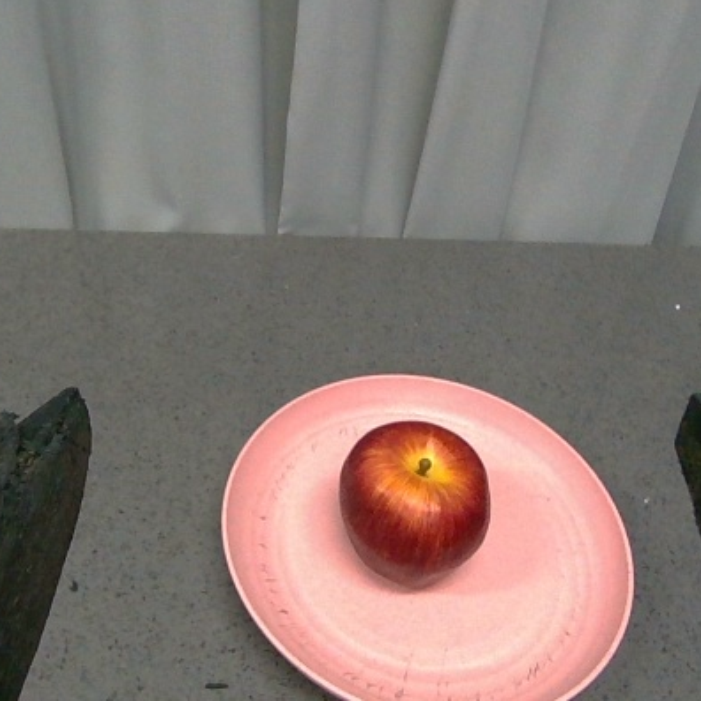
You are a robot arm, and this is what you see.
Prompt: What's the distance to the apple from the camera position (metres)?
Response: 0.35

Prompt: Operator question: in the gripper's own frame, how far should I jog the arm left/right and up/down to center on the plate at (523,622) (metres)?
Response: right by 0.10 / down by 0.27

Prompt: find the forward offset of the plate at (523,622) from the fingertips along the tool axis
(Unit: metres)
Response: 0.15

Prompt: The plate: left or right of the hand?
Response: right

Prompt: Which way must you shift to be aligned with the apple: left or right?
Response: right

